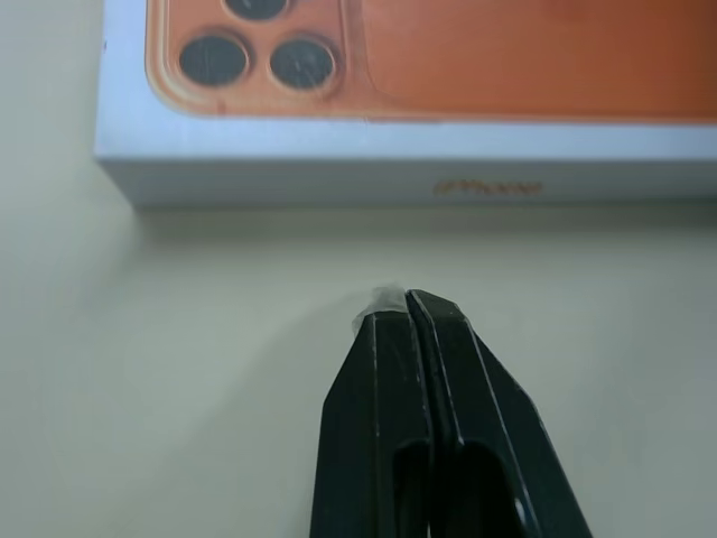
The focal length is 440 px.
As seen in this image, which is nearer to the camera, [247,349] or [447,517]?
[447,517]

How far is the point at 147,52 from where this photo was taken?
0.10 m

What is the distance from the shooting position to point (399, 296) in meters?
0.11

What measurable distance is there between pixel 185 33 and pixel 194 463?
0.10m

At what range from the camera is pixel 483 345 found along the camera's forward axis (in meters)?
0.07

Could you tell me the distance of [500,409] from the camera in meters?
0.06

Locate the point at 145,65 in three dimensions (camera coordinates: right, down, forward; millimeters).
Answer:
(-46, -45, 94)

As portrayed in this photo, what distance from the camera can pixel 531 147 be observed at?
106 mm

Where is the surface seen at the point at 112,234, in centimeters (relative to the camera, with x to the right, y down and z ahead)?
(-6.3, -1.0, 11.2)

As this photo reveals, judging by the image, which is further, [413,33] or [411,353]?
[413,33]

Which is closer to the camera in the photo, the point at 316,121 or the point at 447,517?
the point at 447,517

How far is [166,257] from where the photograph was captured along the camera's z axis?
11.1cm

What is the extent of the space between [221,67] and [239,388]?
74 mm

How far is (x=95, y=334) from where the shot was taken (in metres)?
0.10

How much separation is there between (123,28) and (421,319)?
3.56 inches

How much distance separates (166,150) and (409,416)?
7.3cm

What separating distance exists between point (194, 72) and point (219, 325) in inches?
2.31

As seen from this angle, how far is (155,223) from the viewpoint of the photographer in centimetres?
11.4

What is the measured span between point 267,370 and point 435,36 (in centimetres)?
9.3

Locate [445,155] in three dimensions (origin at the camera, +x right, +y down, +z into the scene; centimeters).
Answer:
(2.1, -2.7, 10.2)

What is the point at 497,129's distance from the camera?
106mm
